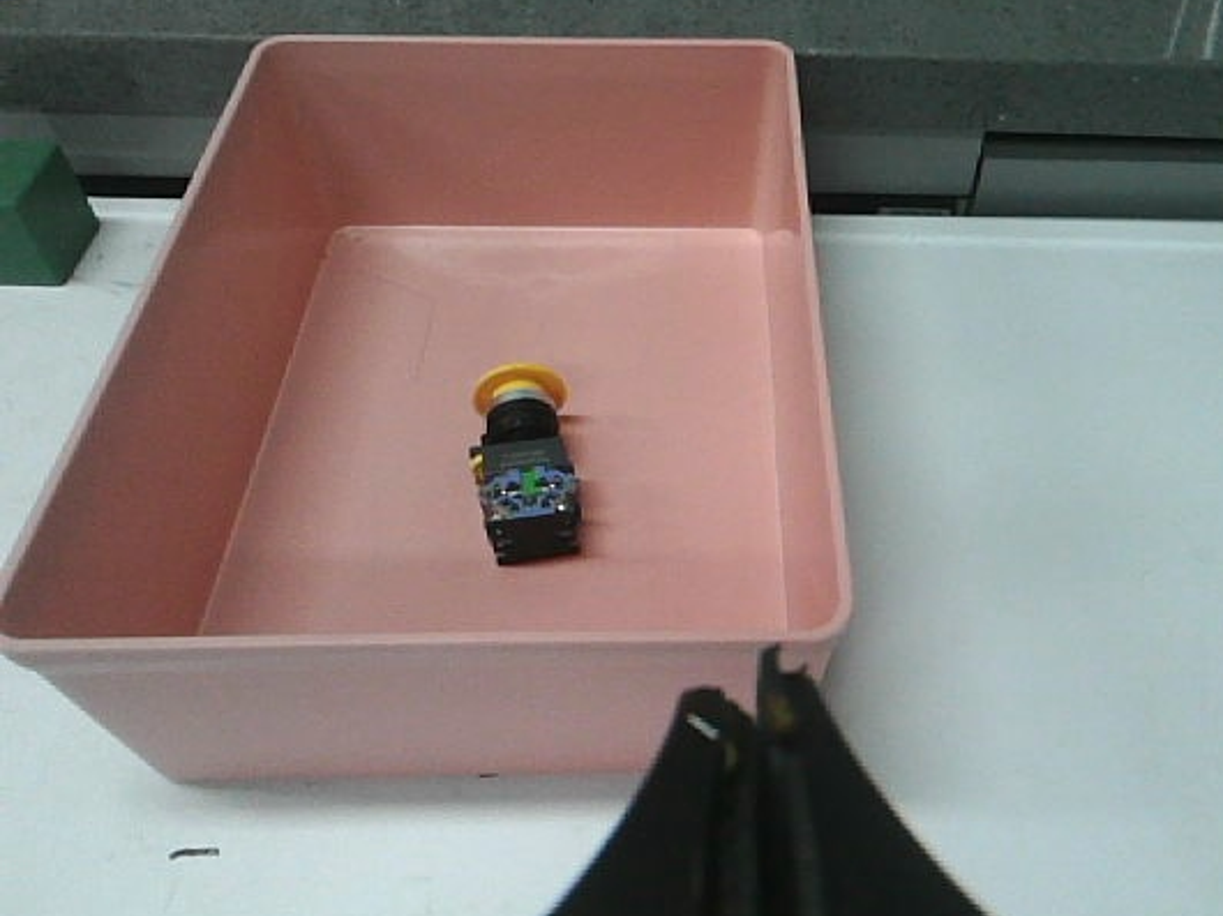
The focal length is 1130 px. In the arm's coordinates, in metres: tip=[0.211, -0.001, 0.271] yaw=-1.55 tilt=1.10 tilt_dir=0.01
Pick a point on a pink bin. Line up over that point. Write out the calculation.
Pink bin: pixel (437, 709)
Going straight down, the gripper lands: below the picture
Gap right in the picture ≈ -0.093 m
Gap up in the picture ≈ 0.125 m
Picture right, in the arm's axes = (cos(yaw), sin(yaw)) = (cos(-1.55), sin(-1.55)) = (0.021, -1.000)
Picture up, in the arm's axes = (-sin(yaw), cos(yaw)) = (1.000, 0.021)
Move = gap right × picture right + gap up × picture up = -0.093 × (0.021, -1.000) + 0.125 × (1.000, 0.021) = (0.123, 0.096) m
Target = tip + move = (0.211, -0.001) + (0.123, 0.096) = (0.334, 0.095) m
Length of the move = √(0.123² + 0.096²) = 0.156 m
Lined up before the move (within 0.02 m)? 0.156 ≥ 0.02, so no
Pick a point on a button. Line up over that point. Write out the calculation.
Button: pixel (527, 464)
Going straight down, the gripper lands: below the picture
Gap right in the picture ≈ -0.083 m
Gap up in the picture ≈ 0.244 m
Picture right, in the arm's axes = (cos(yaw), sin(yaw)) = (cos(-1.55), sin(-1.55)) = (0.021, -1.000)
Picture up, in the arm's axes = (-sin(yaw), cos(yaw)) = (1.000, 0.021)
Move = gap right × picture right + gap up × picture up = -0.083 × (0.021, -1.000) + 0.244 × (1.000, 0.021) = (0.242, 0.088) m
Target = tip + move = (0.211, -0.001) + (0.242, 0.088) = (0.453, 0.087) m
Length of the move = √(0.242² + 0.088²) = 0.258 m
Lined up before the move (within 0.02 m)? 0.258 ≥ 0.02, so no
